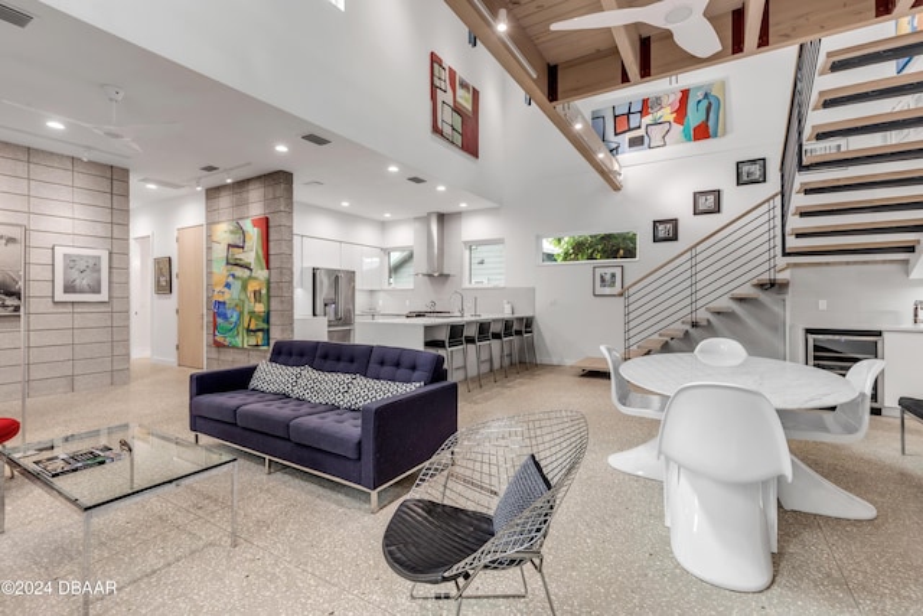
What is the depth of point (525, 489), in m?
1.479
